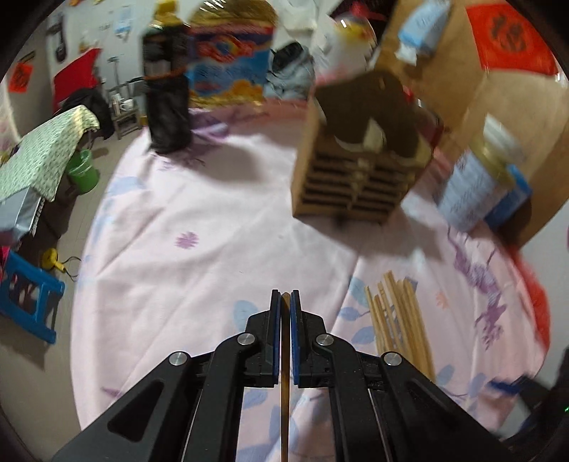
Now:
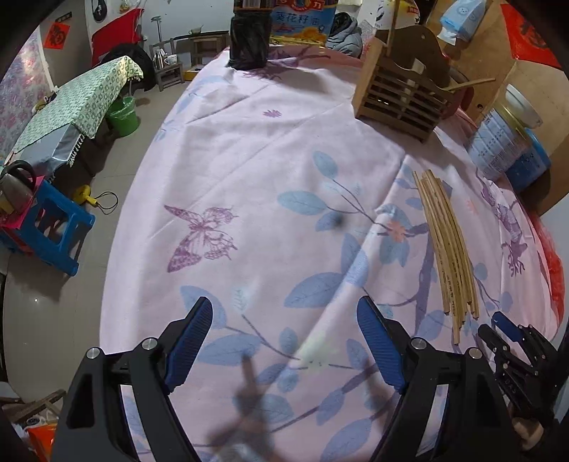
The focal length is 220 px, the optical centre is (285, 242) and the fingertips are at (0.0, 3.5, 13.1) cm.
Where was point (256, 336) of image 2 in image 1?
out of view
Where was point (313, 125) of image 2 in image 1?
[236, 252]
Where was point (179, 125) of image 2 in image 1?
[91, 275]
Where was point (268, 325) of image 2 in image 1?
out of view
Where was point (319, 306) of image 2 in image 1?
out of view
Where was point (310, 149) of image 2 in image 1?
[231, 299]
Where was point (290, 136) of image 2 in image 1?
[206, 281]
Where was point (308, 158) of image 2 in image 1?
[227, 316]
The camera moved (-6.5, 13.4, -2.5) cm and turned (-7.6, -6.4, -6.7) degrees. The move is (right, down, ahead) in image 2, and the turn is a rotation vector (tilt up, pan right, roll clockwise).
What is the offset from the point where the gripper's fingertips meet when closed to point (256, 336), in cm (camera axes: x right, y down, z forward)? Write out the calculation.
Match in image 1: out of view, so can't triangulate
Depth: about 15.3 cm
Right of the camera: about -2.2 cm
Down from the camera: about 7.1 cm
Offset = (right, down, depth) - fingertips = (-2.2, 7.1, 15.3) - (0.0, 3.5, 13.1) = (-2.2, 3.6, 2.2) cm
Between the fingers? no
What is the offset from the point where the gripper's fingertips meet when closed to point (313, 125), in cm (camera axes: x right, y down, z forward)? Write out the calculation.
Match in image 1: (236, 252)
Lens distortion: too large to triangulate
Depth: about 26.8 cm
Right of the camera: about 3.8 cm
Down from the camera: about -16.0 cm
Offset = (right, down, depth) - fingertips = (3.8, -16.0, 26.8) - (0.0, 3.5, 13.1) = (3.8, -19.5, 13.7) cm
Between the fingers? no
